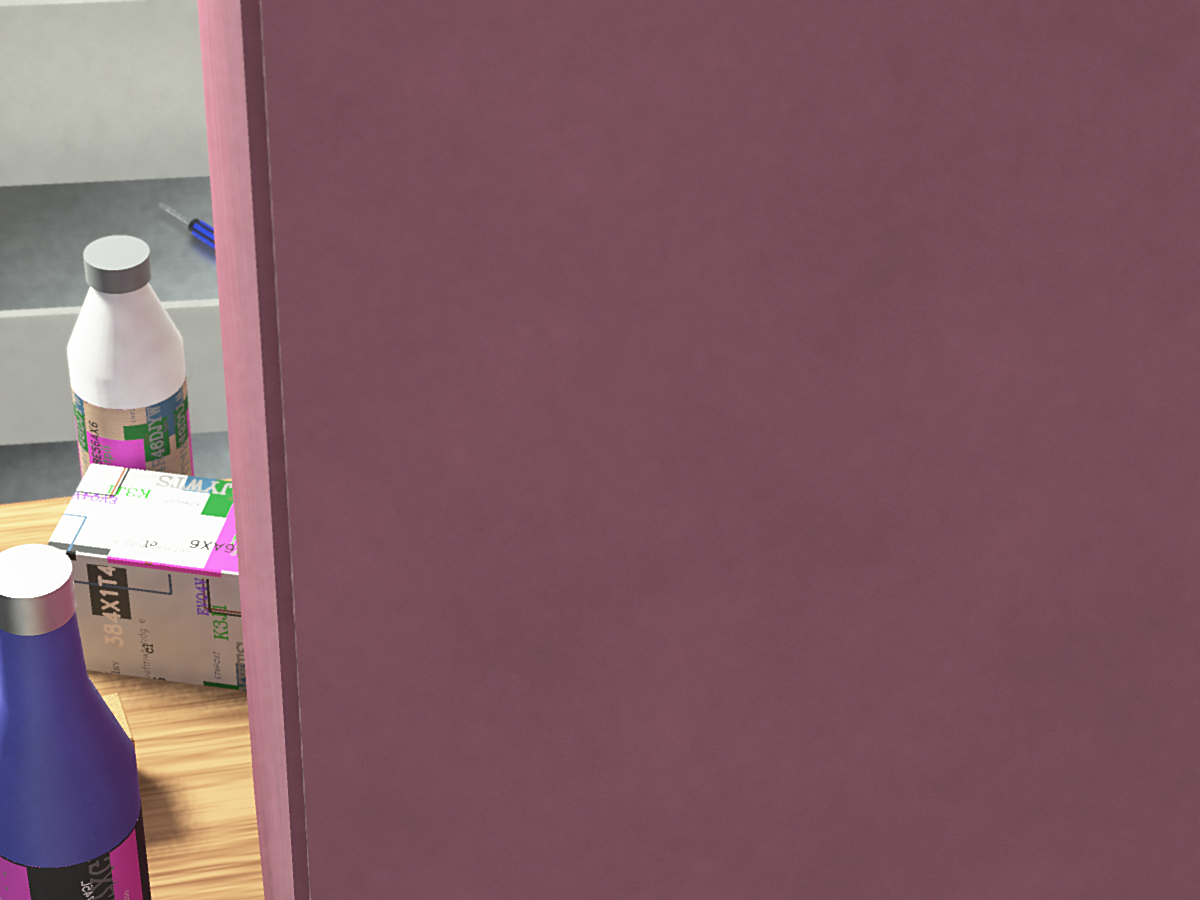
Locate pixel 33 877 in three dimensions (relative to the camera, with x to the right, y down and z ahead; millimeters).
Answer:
(-209, 158, 950)

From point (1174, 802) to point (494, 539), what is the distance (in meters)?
0.195

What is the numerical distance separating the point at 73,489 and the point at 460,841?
6.480 feet

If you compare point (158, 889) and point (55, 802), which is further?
point (158, 889)

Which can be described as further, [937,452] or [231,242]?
[231,242]

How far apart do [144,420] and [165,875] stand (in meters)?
0.224

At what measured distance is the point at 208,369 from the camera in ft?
8.824

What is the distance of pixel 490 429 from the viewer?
0.524 metres

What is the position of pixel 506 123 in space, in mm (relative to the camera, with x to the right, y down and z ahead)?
(-18, -61, 482)

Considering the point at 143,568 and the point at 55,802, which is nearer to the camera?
the point at 55,802

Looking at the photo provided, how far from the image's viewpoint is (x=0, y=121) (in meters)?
3.097

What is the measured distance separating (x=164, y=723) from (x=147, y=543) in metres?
0.083

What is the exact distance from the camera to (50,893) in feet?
3.130

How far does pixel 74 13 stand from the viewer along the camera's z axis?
3.329 metres

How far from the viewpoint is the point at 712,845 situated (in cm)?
60.7

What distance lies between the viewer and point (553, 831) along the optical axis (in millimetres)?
595

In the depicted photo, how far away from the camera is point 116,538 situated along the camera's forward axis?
1173 mm
